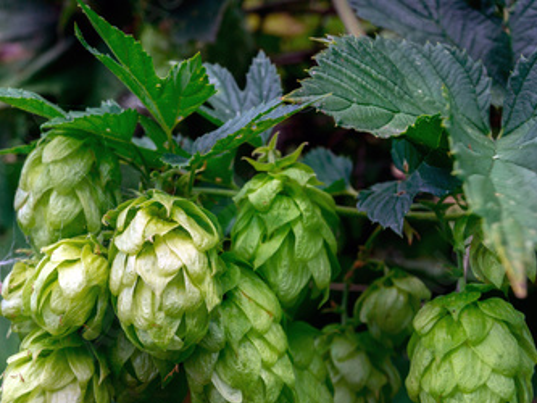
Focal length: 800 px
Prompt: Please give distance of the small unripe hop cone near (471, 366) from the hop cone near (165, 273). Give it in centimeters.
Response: 7.3 cm

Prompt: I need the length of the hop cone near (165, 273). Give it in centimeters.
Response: 3.7 cm

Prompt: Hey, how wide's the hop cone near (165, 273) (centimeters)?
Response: 2.3 cm

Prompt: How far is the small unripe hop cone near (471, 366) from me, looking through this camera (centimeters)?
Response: 18.1 cm

